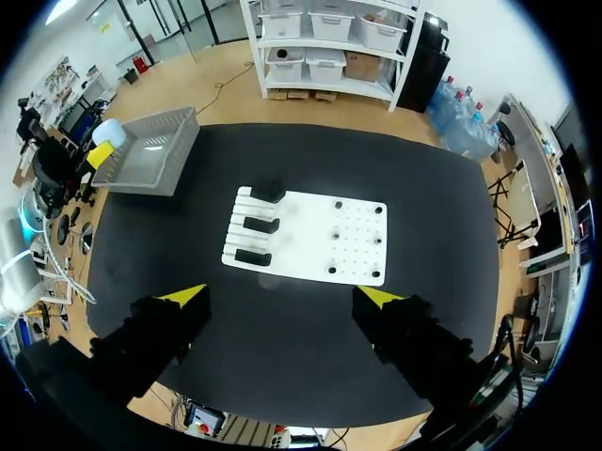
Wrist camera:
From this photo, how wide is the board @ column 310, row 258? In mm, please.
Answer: It measures about 158 mm.
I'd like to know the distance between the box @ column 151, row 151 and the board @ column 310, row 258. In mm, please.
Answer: They're about 546 mm apart.
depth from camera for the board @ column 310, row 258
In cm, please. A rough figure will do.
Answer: Looks like 34 cm.
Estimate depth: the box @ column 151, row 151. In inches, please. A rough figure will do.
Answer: Roughly 19 in.
